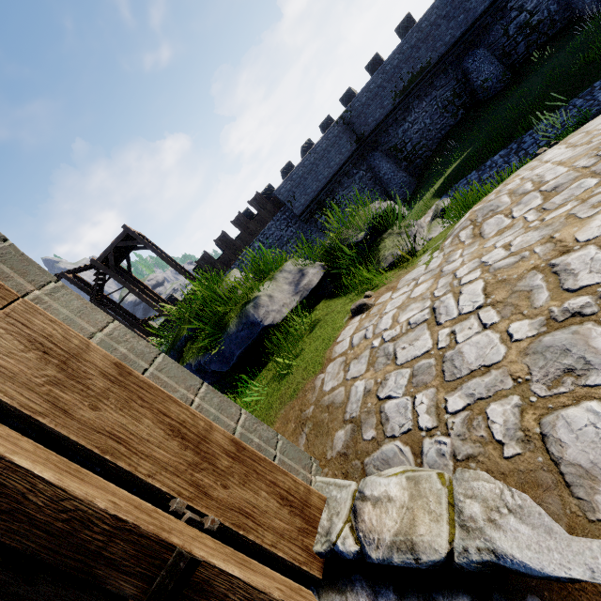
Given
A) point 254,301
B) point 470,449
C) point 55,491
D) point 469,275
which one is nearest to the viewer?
point 55,491

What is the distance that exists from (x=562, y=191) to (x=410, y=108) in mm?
24432

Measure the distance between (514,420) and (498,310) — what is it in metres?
0.81

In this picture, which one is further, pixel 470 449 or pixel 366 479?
pixel 366 479

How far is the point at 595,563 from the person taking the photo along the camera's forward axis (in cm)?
104

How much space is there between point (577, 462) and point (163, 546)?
5.71 feet

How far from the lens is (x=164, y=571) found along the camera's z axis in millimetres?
1218

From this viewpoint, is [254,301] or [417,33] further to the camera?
[417,33]

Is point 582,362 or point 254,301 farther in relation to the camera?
point 254,301

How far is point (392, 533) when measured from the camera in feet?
5.15

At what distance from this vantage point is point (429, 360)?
223 cm

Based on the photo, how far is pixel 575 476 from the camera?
122 centimetres

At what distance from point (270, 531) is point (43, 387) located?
4.61 feet

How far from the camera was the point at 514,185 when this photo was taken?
3895mm

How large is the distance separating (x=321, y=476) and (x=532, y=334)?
178 cm

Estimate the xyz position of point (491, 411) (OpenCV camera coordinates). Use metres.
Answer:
(1.03, 0.60, 1.63)

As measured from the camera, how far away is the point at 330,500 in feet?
6.59

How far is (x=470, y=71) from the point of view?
19.9 metres

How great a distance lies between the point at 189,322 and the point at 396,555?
257 inches

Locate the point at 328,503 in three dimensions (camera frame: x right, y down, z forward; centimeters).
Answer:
(18, 135, 200)

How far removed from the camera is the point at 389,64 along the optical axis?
20.9m

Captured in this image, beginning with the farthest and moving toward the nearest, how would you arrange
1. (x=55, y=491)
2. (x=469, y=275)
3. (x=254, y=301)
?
(x=254, y=301) > (x=469, y=275) > (x=55, y=491)

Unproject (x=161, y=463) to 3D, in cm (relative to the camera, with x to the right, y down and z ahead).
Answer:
(-71, 83, 154)
